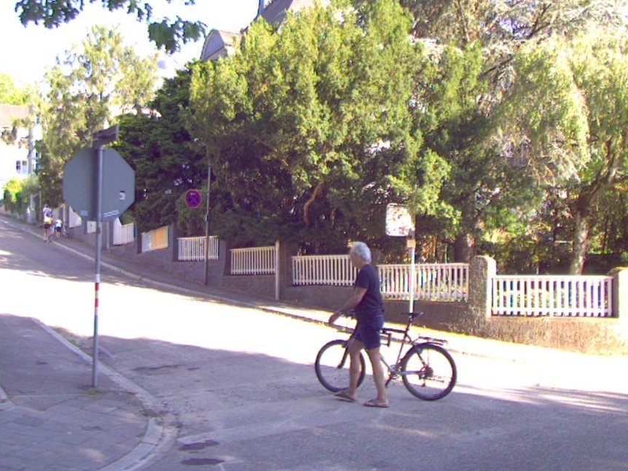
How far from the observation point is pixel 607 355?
47.3 feet

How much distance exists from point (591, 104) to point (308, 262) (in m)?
8.34

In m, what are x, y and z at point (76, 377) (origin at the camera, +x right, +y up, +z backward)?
(-2.98, -1.71, -8.72)

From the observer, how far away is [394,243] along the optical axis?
18.8 m

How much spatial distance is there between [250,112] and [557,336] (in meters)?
9.21

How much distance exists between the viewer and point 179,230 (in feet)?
86.5

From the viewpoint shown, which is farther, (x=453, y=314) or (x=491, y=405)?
(x=453, y=314)

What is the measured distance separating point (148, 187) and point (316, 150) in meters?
9.55

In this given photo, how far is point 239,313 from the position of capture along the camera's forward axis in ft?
53.5

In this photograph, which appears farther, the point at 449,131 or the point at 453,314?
the point at 449,131

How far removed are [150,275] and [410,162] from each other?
34.4ft

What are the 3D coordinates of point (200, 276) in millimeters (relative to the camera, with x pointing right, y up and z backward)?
(-3855, -1333, -24029)

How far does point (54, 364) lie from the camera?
926 cm

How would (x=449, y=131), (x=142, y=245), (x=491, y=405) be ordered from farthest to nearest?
(x=142, y=245)
(x=449, y=131)
(x=491, y=405)

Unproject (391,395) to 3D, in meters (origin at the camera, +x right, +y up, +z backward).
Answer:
(0.90, -1.84, -8.75)

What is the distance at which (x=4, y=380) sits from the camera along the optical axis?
8.00 meters

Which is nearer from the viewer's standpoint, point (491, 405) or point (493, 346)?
point (491, 405)

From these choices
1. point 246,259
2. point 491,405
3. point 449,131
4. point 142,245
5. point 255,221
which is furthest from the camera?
point 142,245

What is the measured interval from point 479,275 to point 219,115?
25.7ft

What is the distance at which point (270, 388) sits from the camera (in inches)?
351

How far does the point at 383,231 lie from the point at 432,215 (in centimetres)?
174

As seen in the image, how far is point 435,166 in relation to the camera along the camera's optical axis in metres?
16.4

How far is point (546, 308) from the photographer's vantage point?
633 inches
